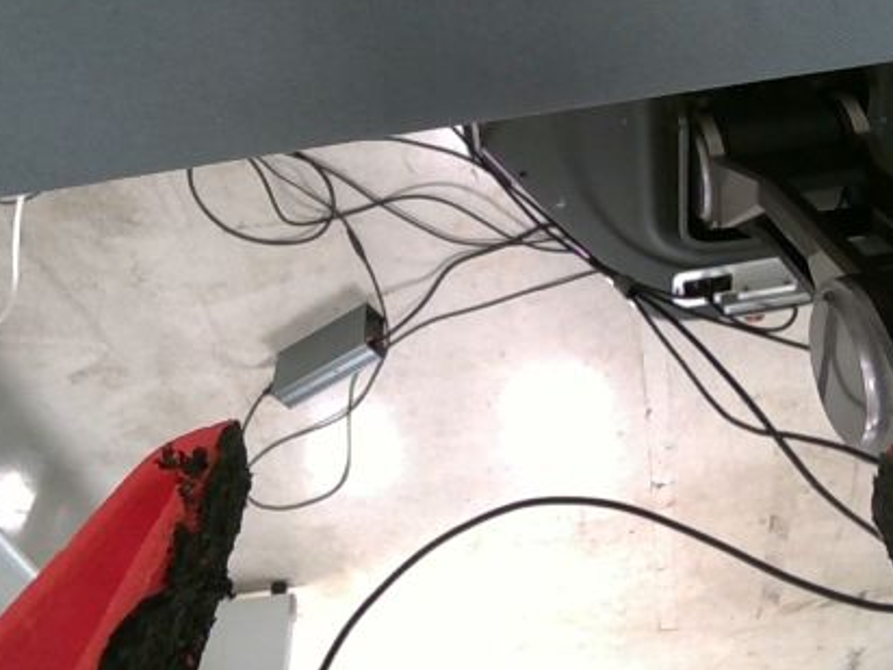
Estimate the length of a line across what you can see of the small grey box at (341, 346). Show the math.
True size ≈ 23.7 cm
Edges: (272, 386), (382, 324)
Size in pixels = √((382 − 272)² + (386 − 324)²) = 126 px
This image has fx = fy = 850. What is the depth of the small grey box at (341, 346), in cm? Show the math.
Distance = focal length × true size ÷ size in pixels = 850 × 23.7 ÷ 126 = 159.9 cm
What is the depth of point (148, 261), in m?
1.451
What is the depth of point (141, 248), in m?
1.432
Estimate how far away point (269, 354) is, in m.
1.622
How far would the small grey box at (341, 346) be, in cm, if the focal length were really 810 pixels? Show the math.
Distance = focal length × true size ÷ size in pixels = 810 × 23.7 ÷ 126 = 152.4 cm
